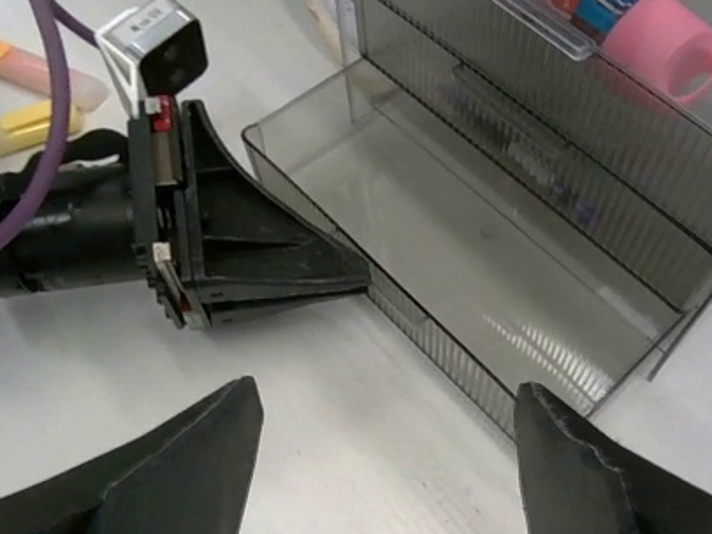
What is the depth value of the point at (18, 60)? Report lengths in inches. approx. 19.5 inches
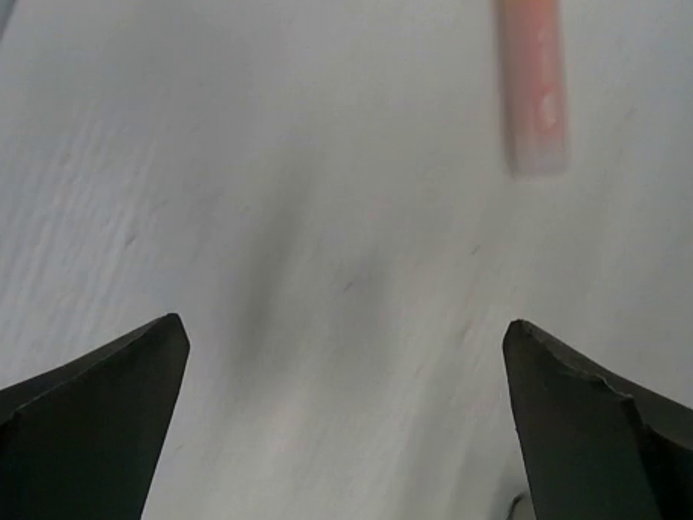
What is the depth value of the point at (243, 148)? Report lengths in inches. approx. 9.2 inches
